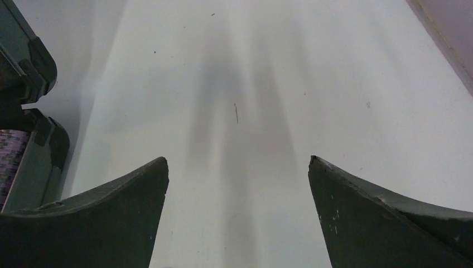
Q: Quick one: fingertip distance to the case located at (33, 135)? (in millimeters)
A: The case located at (33, 135) is located 190 millimeters from the end effector's fingertips.
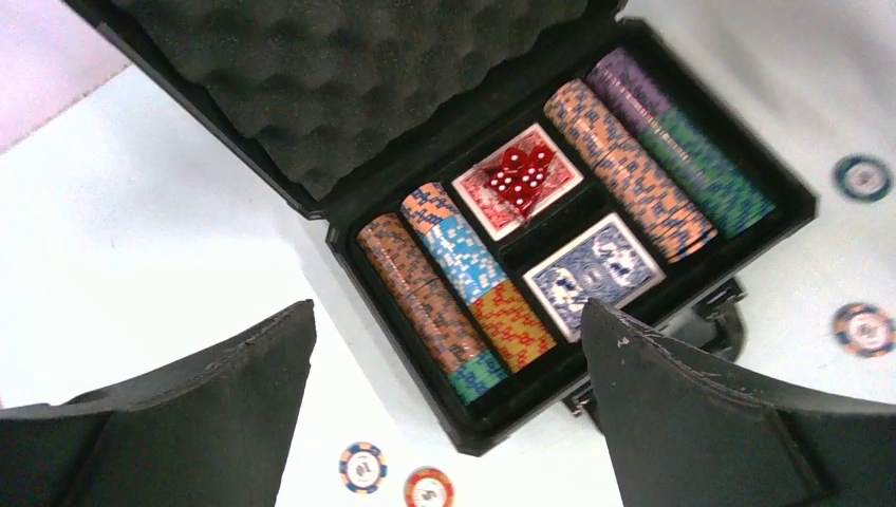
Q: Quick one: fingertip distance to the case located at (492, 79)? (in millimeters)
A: The case located at (492, 79) is located 276 millimeters from the end effector's fingertips.
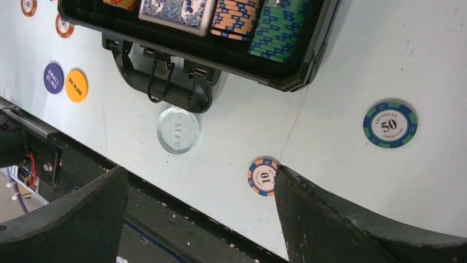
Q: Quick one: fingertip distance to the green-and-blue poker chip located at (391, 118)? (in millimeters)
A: The green-and-blue poker chip located at (391, 118) is located 198 millimeters from the end effector's fingertips.
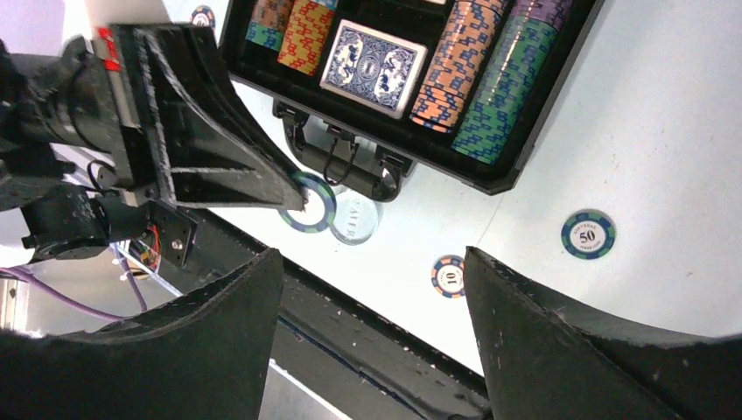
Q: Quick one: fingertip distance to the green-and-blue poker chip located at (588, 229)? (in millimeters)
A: The green-and-blue poker chip located at (588, 229) is located 244 millimeters from the end effector's fingertips.
